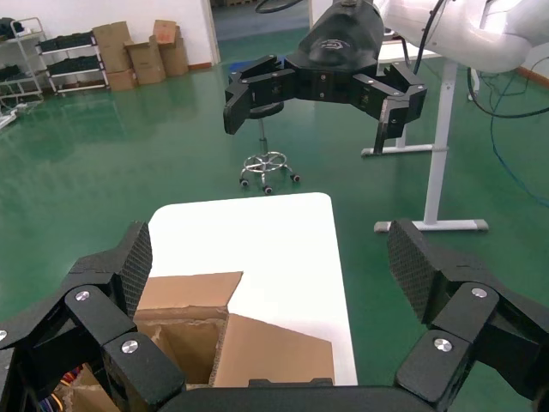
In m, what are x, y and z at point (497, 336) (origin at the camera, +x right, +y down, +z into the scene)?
(0.058, 0.034, 0.102)

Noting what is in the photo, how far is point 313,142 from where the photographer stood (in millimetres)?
2993

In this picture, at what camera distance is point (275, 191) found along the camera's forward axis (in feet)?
7.916

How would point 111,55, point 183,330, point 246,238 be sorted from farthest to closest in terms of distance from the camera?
point 111,55 > point 246,238 > point 183,330

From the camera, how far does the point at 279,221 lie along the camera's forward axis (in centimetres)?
107.5

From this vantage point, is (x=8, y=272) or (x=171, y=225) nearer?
(x=171, y=225)

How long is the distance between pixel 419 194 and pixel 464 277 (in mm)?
2248

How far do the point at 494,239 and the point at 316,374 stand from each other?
5.683 feet

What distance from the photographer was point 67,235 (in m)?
2.392

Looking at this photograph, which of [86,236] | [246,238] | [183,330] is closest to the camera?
[183,330]

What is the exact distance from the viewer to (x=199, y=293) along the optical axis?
48.5 centimetres

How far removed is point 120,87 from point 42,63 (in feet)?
3.733

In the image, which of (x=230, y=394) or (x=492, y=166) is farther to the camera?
(x=492, y=166)

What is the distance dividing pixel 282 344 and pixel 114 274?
1.148ft

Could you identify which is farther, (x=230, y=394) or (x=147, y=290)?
(x=147, y=290)

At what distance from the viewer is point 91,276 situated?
0.370ft

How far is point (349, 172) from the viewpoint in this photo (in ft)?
8.336

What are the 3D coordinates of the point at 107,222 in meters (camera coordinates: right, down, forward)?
(-1.149, 0.115, 2.477)

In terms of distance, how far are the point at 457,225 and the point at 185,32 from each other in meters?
4.606

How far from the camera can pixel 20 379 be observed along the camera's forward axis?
83 mm

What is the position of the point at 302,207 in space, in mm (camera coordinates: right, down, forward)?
(80, 4, 1131)

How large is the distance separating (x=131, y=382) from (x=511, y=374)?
3.83 inches

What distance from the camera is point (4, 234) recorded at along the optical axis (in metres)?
2.450
